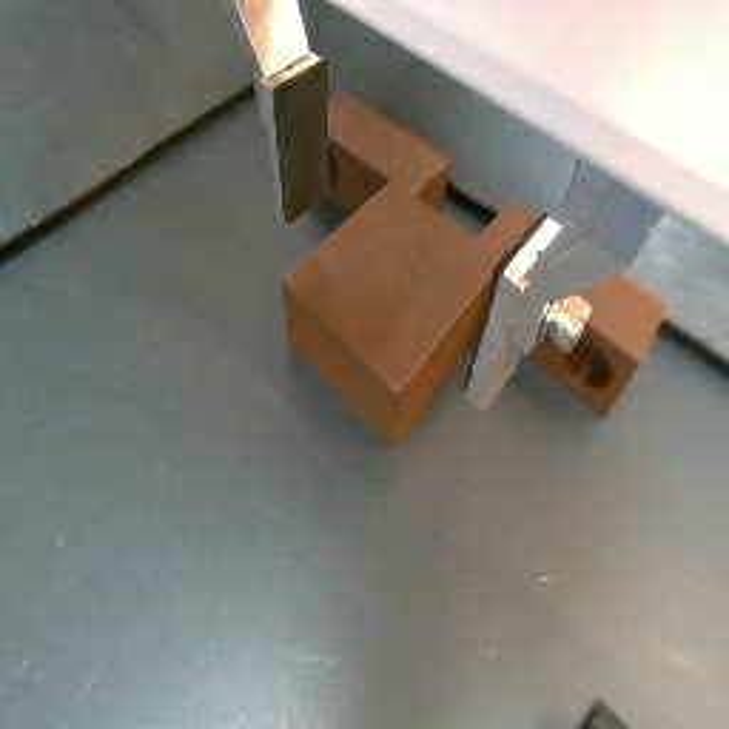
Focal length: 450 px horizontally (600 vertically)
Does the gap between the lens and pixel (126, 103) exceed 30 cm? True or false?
False
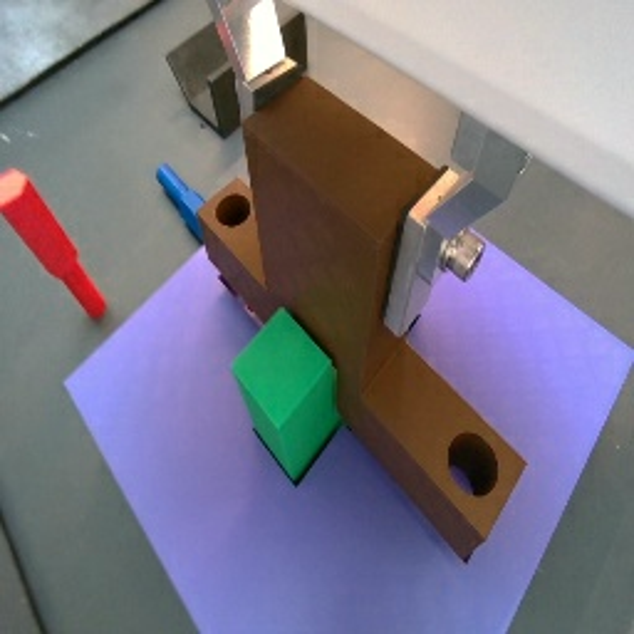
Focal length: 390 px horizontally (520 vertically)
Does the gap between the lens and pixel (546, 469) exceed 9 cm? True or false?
True
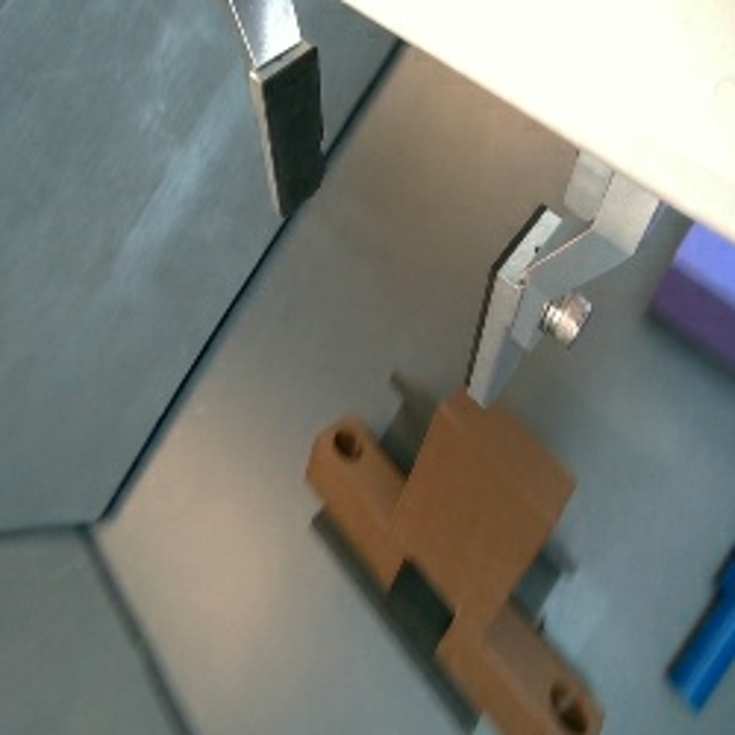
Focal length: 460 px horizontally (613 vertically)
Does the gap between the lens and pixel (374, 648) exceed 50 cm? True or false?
False
